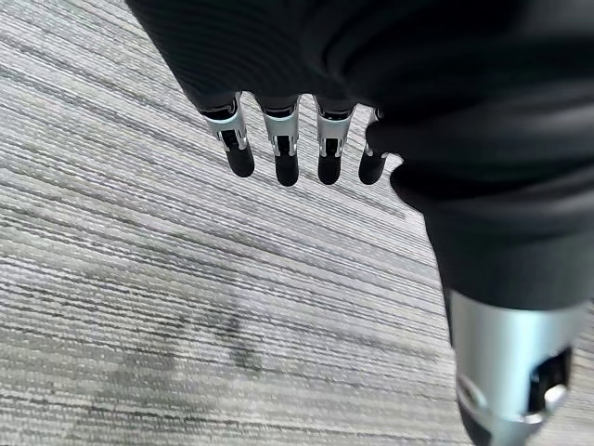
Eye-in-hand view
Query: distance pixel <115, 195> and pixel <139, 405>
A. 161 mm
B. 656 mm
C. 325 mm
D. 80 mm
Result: A. 161 mm
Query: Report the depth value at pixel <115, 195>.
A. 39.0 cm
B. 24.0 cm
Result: B. 24.0 cm
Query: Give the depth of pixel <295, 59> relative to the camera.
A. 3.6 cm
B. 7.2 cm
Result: B. 7.2 cm
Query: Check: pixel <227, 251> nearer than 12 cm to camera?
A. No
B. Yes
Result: A. No
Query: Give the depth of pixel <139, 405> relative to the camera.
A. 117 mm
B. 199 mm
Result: B. 199 mm
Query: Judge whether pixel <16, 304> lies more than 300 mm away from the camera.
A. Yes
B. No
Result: B. No
